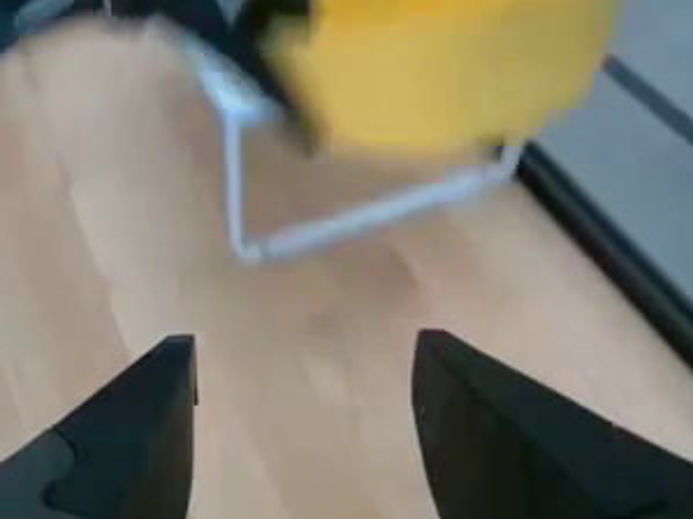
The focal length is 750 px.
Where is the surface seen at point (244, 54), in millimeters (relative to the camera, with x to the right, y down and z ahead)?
(-32, -64, 229)

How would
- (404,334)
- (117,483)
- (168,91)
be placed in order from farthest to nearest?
(168,91)
(404,334)
(117,483)

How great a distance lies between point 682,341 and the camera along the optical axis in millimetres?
474

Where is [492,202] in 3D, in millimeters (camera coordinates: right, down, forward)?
(99, -40, 546)

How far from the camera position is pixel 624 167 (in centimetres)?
184.1

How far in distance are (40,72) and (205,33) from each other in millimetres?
441

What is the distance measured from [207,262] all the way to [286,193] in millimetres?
83

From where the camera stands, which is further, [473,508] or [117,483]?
[473,508]

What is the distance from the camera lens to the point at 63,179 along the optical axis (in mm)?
525

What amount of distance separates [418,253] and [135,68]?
0.955 feet

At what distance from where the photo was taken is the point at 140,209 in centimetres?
51.5

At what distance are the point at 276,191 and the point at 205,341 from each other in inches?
5.31

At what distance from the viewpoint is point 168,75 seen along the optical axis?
23.92 inches

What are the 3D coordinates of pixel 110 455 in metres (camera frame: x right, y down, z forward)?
(-0.022, 0.018, 0.066)

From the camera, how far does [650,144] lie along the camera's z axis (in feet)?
6.209

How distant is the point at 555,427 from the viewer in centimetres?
7.9

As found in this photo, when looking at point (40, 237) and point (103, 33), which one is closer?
point (40, 237)

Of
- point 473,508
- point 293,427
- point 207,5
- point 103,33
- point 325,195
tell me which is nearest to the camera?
point 473,508

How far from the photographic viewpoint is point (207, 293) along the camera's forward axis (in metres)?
0.477

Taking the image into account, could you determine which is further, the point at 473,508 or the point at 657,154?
the point at 657,154

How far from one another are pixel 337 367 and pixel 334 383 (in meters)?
0.011

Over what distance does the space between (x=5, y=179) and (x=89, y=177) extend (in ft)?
0.204

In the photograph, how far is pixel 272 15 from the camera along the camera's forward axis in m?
0.219
